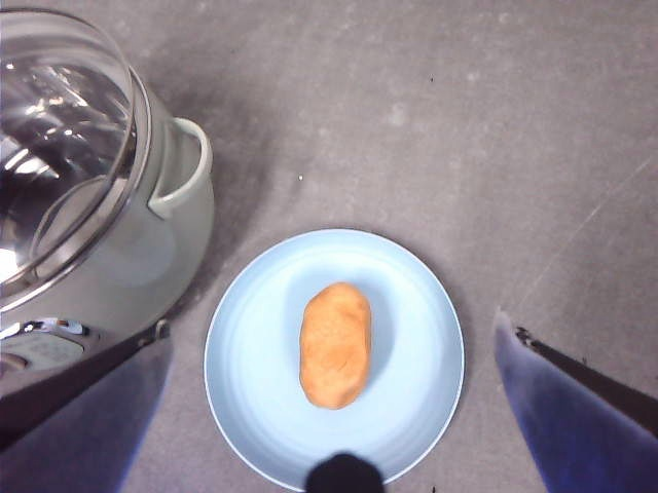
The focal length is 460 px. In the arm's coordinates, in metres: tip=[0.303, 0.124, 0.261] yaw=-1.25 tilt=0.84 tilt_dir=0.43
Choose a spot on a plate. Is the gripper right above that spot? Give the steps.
Plate: at (398, 418)
Going straight down, the gripper lands at: (369, 424)
Error right in the picture ≈ 0.022 m
Error up in the picture ≈ 0.004 m
Picture right, in the arm's axes = (cos(yaw), sin(yaw)) = (cos(-1.25), sin(-1.25)) = (0.315, -0.949)
Picture up, in the arm's axes = (-sin(yaw), cos(yaw)) = (0.949, 0.315)
Move = error right × picture right + error up × picture up = 0.022 × (0.315, -0.949) + 0.004 × (0.949, 0.315) = (0.011, -0.020) m
Goal = tip + move = (0.303, 0.124) + (0.011, -0.020) = (0.314, 0.104) m
Length of the move = √(0.011² + (-0.020)²) = 0.023 m
Lined up (within 0.02 m)? 0.023 ≥ 0.02, so no
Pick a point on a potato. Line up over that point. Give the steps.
Potato: at (334, 338)
Going straight down, the gripper lands at: (369, 424)
Error right in the picture ≈ -0.021 m
Error up in the picture ≈ 0.050 m
Picture right, in the arm's axes = (cos(yaw), sin(yaw)) = (cos(-1.25), sin(-1.25)) = (0.315, -0.949)
Picture up, in the arm's axes = (-sin(yaw), cos(yaw)) = (0.949, 0.315)
Move = error right × picture right + error up × picture up = -0.021 × (0.315, -0.949) + 0.050 × (0.949, 0.315) = (0.041, 0.036) m
Goal = tip + move = (0.303, 0.124) + (0.041, 0.036) = (0.344, 0.160) m
Length of the move = √(0.041² + 0.036²) = 0.055 m
Lined up to begin with (within 0.02 m)? 0.055 ≥ 0.02, so no
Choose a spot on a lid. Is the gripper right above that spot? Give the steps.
Lid: at (67, 134)
Going straight down, the gripper lands at: (369, 424)
Error right in the picture ≈ -0.266 m
Error up in the picture ≈ 0.238 m
Picture right, in the arm's axes = (cos(yaw), sin(yaw)) = (cos(-1.25), sin(-1.25)) = (0.315, -0.949)
Picture up, in the arm's axes = (-sin(yaw), cos(yaw)) = (0.949, 0.315)
Move = error right × picture right + error up × picture up = -0.266 × (0.315, -0.949) + 0.238 × (0.949, 0.315) = (0.142, 0.327) m
Goal = tip + move = (0.303, 0.124) + (0.142, 0.327) = (0.445, 0.451) m
Length of the move = √(0.142² + 0.327²) = 0.357 m
Lined up (within 0.02 m)? 0.357 ≥ 0.02, so no
